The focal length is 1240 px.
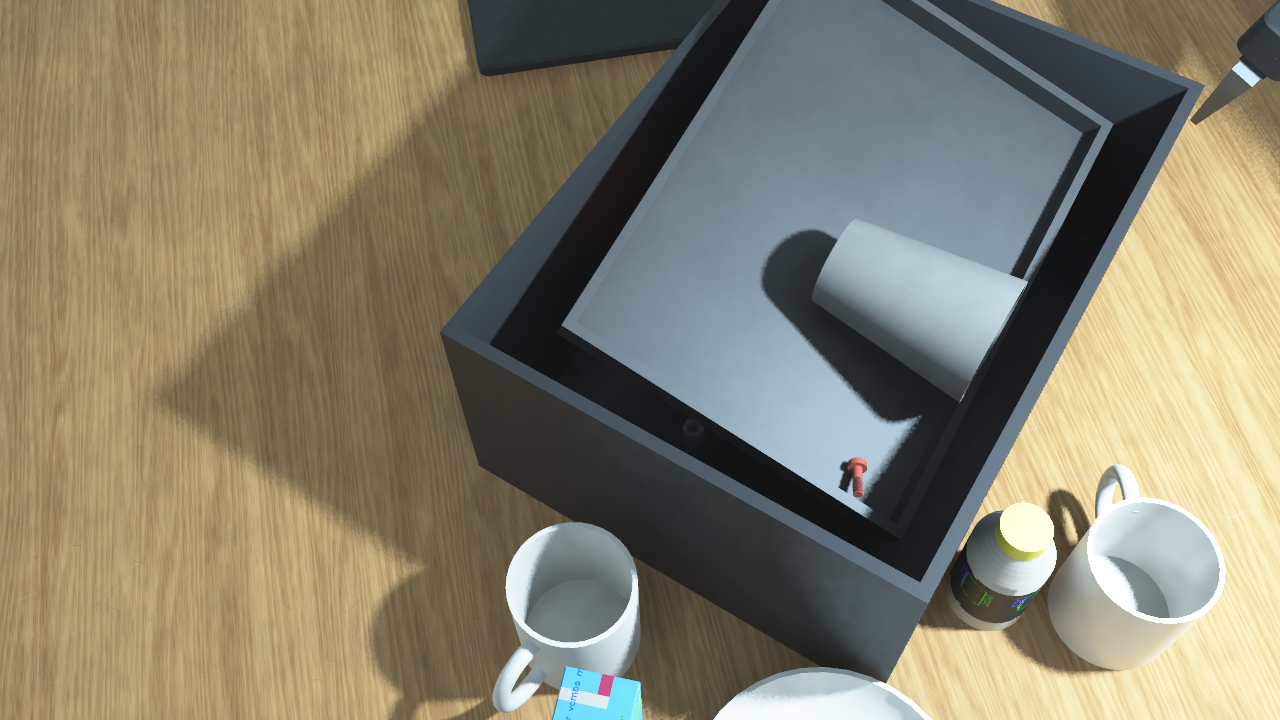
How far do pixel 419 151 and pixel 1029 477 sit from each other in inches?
20.58

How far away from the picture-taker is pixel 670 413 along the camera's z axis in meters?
0.854

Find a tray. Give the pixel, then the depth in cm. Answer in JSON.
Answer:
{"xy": [780, 204], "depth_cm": 76.3}

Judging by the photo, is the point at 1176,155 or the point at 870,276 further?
the point at 1176,155

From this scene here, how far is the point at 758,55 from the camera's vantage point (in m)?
0.782

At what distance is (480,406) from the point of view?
0.749 metres

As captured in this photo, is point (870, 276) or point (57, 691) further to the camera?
point (57, 691)

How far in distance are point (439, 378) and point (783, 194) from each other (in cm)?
28.0

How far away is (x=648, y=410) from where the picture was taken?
0.856 m

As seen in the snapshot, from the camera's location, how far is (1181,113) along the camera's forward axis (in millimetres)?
766

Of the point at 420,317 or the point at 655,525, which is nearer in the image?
the point at 655,525

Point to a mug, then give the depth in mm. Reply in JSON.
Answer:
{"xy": [1139, 572], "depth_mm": 788}

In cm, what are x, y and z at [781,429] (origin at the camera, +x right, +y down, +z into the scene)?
(8.4, 4.1, 73.2)

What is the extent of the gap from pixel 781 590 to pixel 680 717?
0.112m

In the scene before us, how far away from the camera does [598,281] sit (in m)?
0.711

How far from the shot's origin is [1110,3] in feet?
3.456

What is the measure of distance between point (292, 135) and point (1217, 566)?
73.6cm

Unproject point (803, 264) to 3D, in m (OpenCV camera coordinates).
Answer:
(0.100, -0.058, 0.758)

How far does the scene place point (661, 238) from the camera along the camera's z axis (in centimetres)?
74.3
